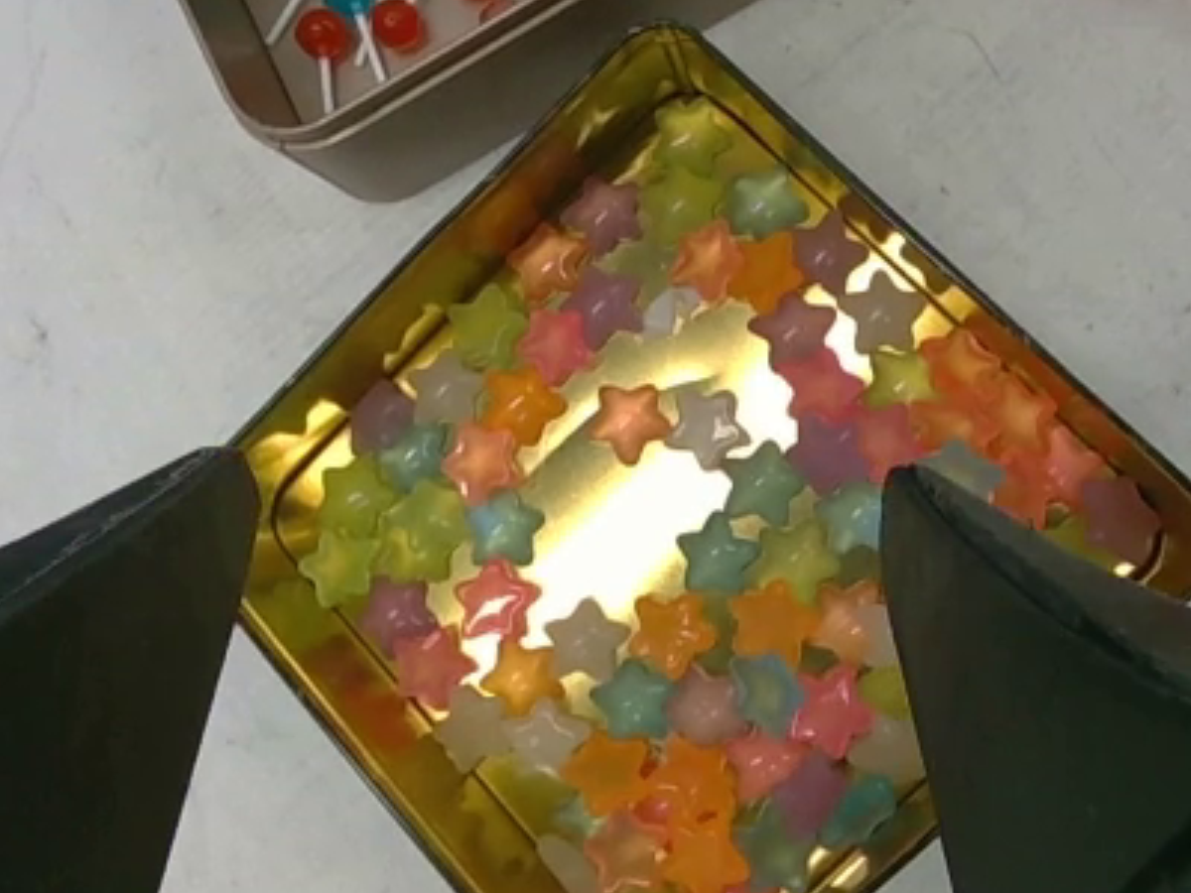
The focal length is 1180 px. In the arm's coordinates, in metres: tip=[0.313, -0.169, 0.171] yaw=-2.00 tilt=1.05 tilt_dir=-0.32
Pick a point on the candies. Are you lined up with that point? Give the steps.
Candies: at (635, 418)
Where the gripper would land if lowered straight down: (708, 512)
Gap right in the picture ~ -0.018 m
Gap up in the picture ~ 0.023 m
Picture right, in the arm's axes = (cos(yaw), sin(yaw)) = (cos(-2.00), sin(-2.00)) = (-0.416, -0.909)
Picture up, in the arm's axes = (-sin(yaw), cos(yaw)) = (0.909, -0.416)
Move = gap right * picture right + gap up * picture up = -0.018 * (-0.416, -0.909) + 0.023 * (0.909, -0.416) = (0.028, 0.007) m
Target = tip + move = (0.313, -0.169) + (0.028, 0.007) = (0.341, -0.162) m
Length of the move = sqrt(0.028**2 + 0.007**2) = 0.029 m
Lined up (within 0.02 m)? 0.029 >= 0.02, so no
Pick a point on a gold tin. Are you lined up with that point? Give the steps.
Gold tin: at (445, 242)
Where the gripper would land if lowered straight down: (708, 512)
Gap right in the picture ~ -0.057 m
Gap up in the picture ~ 0.062 m
Picture right, in the arm's axes = (cos(yaw), sin(yaw)) = (cos(-2.00), sin(-2.00)) = (-0.416, -0.909)
Picture up, in the arm's axes = (-sin(yaw), cos(yaw)) = (0.909, -0.416)
Move = gap right * picture right + gap up * picture up = -0.057 * (-0.416, -0.909) + 0.062 * (0.909, -0.416) = (0.080, 0.026) m
Target = tip + move = (0.313, -0.169) + (0.080, 0.026) = (0.393, -0.143) m
Length of the move = sqrt(0.080**2 + 0.026**2) = 0.084 m
Lined up (within 0.02 m)? 0.084 >= 0.02, so no
